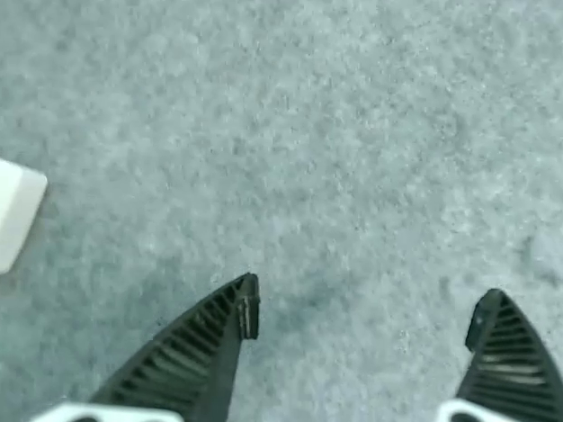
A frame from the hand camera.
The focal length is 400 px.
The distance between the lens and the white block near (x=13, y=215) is 176 mm.
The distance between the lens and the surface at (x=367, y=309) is 171 mm.
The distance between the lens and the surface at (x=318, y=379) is 169 mm.
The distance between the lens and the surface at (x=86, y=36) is 201 mm.
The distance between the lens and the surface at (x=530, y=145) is 174 mm.
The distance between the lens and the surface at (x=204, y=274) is 177 mm.
